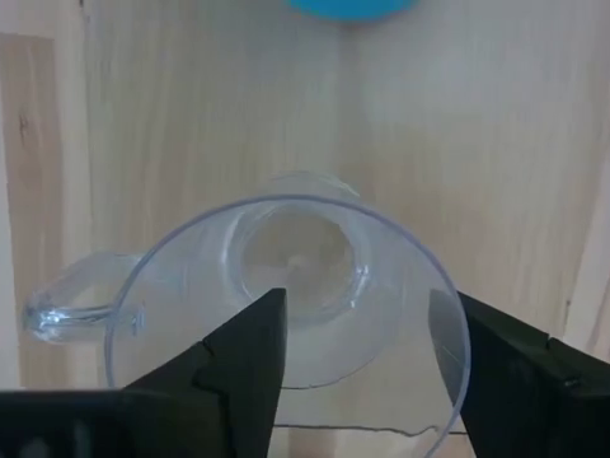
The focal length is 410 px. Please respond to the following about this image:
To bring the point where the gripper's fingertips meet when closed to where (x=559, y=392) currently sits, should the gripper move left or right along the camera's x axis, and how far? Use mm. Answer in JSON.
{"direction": "right", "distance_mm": 22}

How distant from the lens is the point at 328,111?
0.505 feet

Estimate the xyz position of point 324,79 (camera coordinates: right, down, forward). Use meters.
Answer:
(0.007, -0.055, 0.151)

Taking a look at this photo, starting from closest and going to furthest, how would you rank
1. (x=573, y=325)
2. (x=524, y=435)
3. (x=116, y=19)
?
(x=524, y=435) → (x=116, y=19) → (x=573, y=325)

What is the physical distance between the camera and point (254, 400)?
0.073 m

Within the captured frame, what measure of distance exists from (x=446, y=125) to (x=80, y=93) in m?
0.254

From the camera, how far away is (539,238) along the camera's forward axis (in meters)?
0.163

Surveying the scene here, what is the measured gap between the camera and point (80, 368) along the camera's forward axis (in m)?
0.336

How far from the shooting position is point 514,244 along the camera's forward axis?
16.6 centimetres

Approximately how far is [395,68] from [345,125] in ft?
0.091

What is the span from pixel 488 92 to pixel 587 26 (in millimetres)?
43

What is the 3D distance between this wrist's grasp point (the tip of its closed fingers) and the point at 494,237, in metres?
0.087

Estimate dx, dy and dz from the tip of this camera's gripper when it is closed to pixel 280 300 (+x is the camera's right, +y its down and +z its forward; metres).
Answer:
(-0.020, -0.002, -0.012)

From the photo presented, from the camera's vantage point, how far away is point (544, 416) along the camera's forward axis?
0.060 meters

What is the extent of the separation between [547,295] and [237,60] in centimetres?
15.5

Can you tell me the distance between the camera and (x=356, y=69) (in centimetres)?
15.1

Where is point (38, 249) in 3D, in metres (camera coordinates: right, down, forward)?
(-0.199, 0.016, 0.314)

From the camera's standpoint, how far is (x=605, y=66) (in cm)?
14.9

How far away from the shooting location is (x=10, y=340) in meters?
0.330

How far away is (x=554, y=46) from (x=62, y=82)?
29.6 cm

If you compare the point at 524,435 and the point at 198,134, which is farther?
the point at 198,134

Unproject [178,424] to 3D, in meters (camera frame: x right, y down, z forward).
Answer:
(-0.014, 0.021, 0.044)

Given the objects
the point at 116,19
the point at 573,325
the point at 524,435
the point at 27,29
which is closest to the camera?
the point at 524,435

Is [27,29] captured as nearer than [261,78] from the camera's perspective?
No

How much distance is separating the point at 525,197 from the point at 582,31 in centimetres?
6.4

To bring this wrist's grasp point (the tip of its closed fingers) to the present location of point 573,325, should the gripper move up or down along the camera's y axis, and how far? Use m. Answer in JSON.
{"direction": "down", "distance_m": 0.061}
